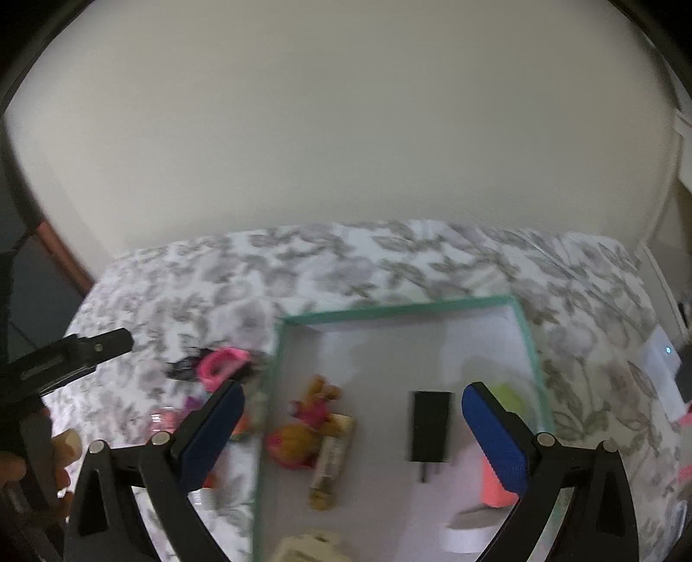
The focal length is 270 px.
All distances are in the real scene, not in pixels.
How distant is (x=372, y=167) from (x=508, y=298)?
0.802 ft

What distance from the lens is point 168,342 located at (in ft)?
1.030

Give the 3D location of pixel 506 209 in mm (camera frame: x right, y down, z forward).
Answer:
(221, -135, 314)

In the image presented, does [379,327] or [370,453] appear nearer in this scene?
[370,453]

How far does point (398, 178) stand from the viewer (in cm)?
33.5

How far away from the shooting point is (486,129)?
9.79 inches

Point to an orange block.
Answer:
(498, 484)

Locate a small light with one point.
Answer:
(667, 350)

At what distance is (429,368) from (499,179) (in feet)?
0.894

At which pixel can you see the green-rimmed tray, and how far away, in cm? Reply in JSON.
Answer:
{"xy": [402, 308], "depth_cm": 24.0}

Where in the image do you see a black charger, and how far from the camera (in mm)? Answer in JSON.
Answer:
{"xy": [428, 426], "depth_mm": 159}

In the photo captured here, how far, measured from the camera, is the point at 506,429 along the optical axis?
0.069 m

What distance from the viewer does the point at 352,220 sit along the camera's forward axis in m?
0.397

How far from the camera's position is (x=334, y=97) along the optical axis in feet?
0.862

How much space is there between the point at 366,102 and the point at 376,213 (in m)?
0.167

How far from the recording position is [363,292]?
0.970ft

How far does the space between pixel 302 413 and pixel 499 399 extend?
0.157 m

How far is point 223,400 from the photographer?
87 millimetres

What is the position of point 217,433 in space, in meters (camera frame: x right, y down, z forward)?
(-0.048, 0.046, 0.079)

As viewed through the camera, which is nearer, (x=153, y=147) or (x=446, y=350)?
(x=446, y=350)
